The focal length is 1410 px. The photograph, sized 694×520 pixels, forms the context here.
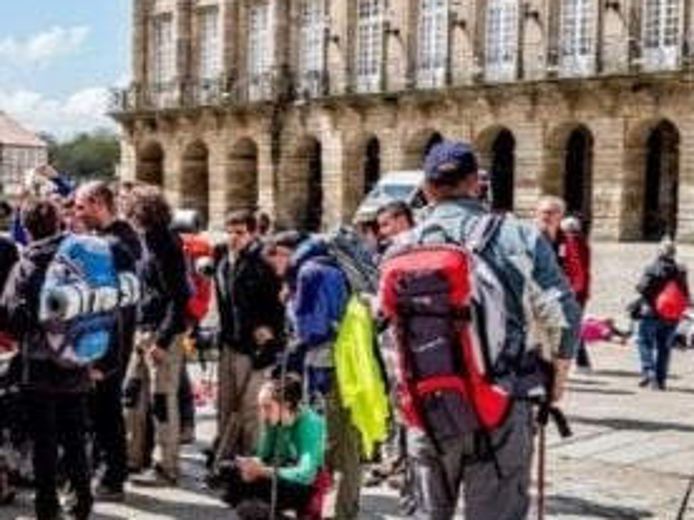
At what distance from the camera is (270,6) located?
1918 inches

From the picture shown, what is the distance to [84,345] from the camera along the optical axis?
249 inches

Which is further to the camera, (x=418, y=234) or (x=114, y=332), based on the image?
(x=114, y=332)

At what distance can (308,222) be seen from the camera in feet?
163

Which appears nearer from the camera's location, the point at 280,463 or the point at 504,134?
the point at 280,463

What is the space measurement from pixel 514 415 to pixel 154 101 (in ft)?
162

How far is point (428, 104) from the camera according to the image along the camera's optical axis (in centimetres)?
4431

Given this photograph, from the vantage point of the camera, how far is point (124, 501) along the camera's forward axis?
7.69 m

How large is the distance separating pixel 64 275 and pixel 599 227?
115 ft

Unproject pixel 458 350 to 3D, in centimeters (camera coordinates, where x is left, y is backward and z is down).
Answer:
(-34, -450, 28)

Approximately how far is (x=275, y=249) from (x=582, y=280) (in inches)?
160

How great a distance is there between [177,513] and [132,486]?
2.58 ft

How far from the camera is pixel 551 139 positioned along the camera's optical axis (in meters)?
41.7

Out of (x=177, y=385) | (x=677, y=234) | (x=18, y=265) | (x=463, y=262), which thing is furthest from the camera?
(x=677, y=234)

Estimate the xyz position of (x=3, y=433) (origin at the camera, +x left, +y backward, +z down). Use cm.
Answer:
(188, -760, 95)

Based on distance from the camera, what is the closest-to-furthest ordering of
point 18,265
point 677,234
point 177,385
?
point 18,265
point 177,385
point 677,234

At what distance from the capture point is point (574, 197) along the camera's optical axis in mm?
45016

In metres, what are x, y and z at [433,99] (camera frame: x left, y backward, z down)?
(-2.53, -44.06, -4.83)

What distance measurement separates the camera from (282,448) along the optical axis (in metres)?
7.41

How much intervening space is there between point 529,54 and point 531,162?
3.09 m

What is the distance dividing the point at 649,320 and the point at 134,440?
22.7 ft

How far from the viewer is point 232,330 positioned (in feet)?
25.5

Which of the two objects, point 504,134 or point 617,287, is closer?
point 617,287
